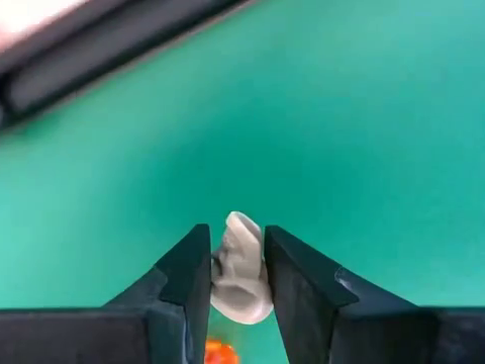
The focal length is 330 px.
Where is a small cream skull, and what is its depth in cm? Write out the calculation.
Location: (237, 278)
Endpoints: (241, 212), (241, 324)
Size in the image = 324 - 212 = 112 px
Real size ≈ 3.5 cm
Distance = focal length * real size / size in the image = 330 * 3.5 / 112 = 10.3 cm
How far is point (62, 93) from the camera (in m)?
0.11
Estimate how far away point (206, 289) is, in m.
0.09
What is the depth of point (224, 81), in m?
0.11
